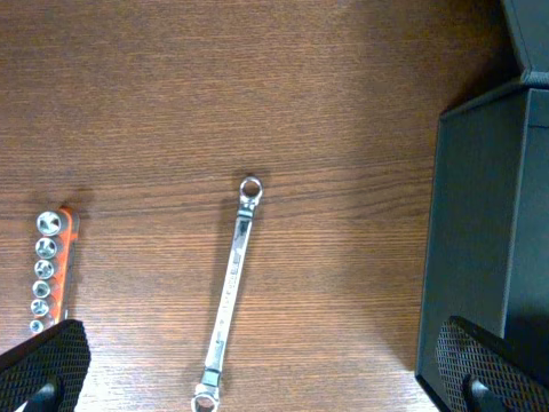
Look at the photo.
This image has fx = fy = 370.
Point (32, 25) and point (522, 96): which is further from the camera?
point (32, 25)
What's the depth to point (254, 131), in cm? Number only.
25.1
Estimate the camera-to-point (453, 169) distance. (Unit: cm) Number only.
22.9
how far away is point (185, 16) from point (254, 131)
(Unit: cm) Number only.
9.0
